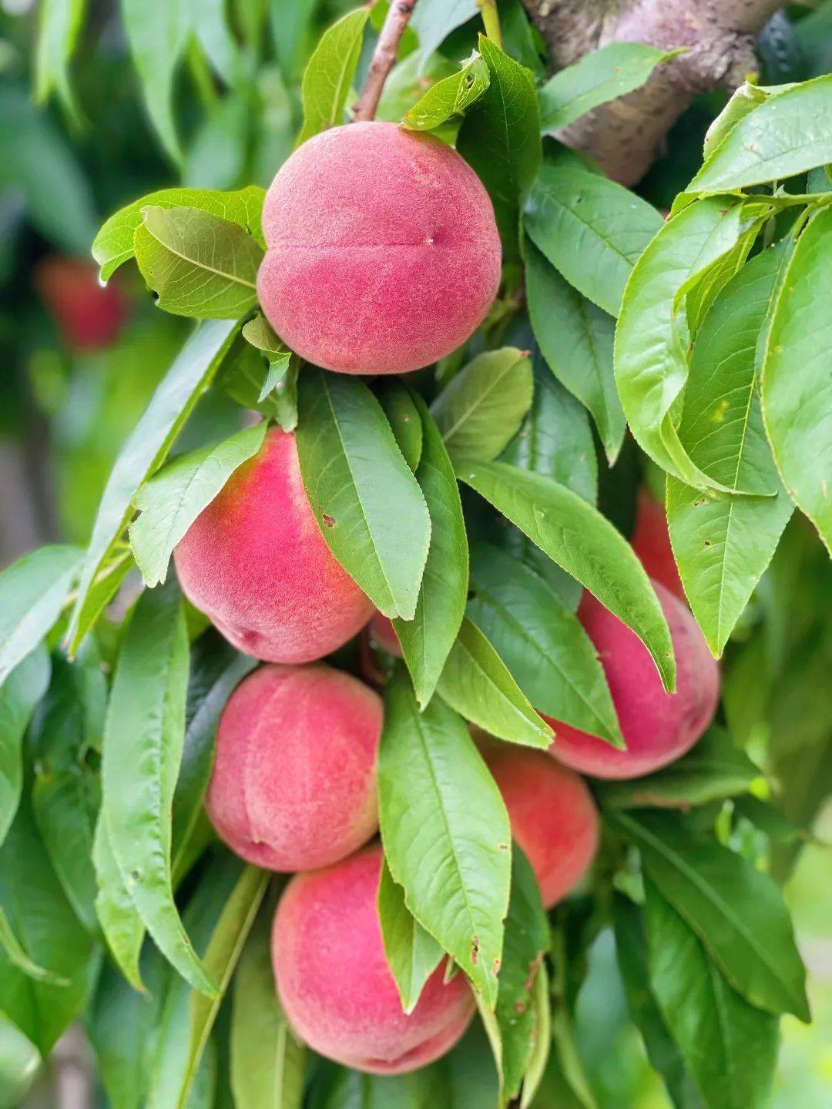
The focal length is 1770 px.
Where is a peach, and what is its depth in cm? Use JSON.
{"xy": [377, 249], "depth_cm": 48.9}
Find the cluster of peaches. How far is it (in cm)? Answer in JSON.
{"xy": [302, 602], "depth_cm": 51.0}
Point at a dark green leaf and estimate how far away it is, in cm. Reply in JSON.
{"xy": [445, 831], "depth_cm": 50.5}
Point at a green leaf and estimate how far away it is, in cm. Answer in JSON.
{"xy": [151, 770], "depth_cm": 52.3}
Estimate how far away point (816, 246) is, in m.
0.430
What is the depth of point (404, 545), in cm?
47.9
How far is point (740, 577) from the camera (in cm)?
45.2
